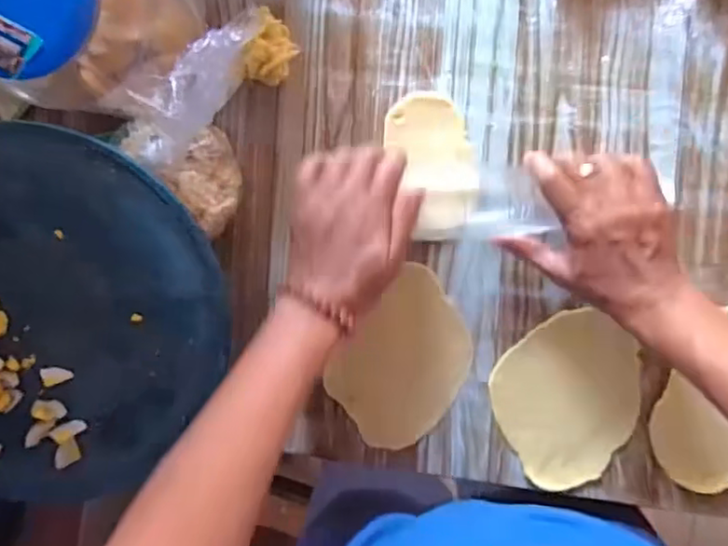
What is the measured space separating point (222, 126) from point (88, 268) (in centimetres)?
15.8

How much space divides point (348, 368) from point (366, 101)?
22.7cm

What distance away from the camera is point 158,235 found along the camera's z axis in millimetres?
456

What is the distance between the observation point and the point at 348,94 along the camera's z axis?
1.655 ft

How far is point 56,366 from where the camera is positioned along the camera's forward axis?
1.582 ft

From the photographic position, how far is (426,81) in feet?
1.644

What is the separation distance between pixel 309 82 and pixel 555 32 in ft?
0.675

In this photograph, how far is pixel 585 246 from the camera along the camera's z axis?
44.6cm

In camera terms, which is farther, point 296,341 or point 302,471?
point 302,471

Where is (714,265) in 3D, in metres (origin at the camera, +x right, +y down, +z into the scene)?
(0.282, -0.009, 0.519)

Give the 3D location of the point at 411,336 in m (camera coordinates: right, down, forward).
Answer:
(0.039, 0.052, 0.540)

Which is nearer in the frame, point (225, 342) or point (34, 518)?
point (225, 342)

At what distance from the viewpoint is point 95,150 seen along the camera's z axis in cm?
43.8

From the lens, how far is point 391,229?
44.4cm

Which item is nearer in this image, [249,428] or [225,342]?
[249,428]

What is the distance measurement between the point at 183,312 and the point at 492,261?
25.5cm

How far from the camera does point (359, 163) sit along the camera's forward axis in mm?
449

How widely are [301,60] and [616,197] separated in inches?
10.56

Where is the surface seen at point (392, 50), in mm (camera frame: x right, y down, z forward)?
(24, -185, 496)

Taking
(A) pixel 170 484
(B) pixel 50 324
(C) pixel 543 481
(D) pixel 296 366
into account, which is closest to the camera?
(A) pixel 170 484

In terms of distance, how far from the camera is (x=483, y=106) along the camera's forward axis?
1.649 ft

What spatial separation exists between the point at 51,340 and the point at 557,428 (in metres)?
0.418

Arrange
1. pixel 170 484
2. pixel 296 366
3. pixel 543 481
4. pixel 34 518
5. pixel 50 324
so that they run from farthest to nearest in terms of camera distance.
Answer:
1. pixel 34 518
2. pixel 543 481
3. pixel 50 324
4. pixel 296 366
5. pixel 170 484
